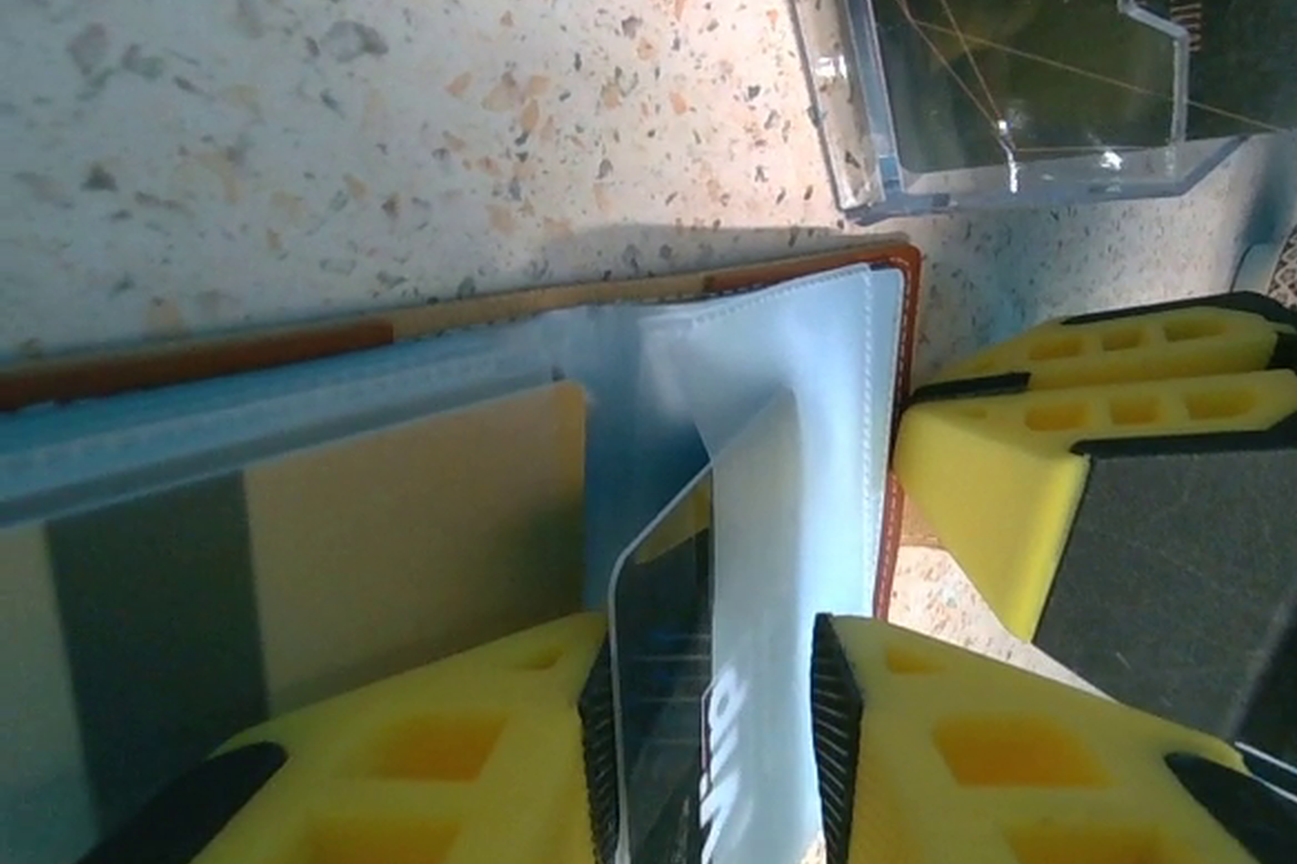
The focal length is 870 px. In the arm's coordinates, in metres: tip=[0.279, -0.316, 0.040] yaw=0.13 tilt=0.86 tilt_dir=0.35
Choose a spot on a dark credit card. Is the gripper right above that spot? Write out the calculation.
Dark credit card: pixel (667, 698)
Going straight down, the gripper lands at: (670, 628)
Error right in the image ≈ -0.001 m
Error up in the image ≈ -0.009 m
Image right, in the arm's axes = (cos(yaw), sin(yaw)) = (cos(0.13), sin(0.13)) = (0.992, 0.130)
Image up, in the arm's axes = (-sin(yaw), cos(yaw)) = (-0.130, 0.992)
Move = error right * image right + error up * image up = -0.001 * (0.992, 0.130) + (-0.009) * (-0.130, 0.992) = (0.000, -0.009) m
Goal = tip + move = (0.279, -0.316) + (0.000, -0.009) = (0.279, -0.325) m
Distance to move = sqrt(0.000^2 + (-0.009)^2) = 0.009 m
Lined up (within 0.02 m)? 0.009 < 0.02, so yes
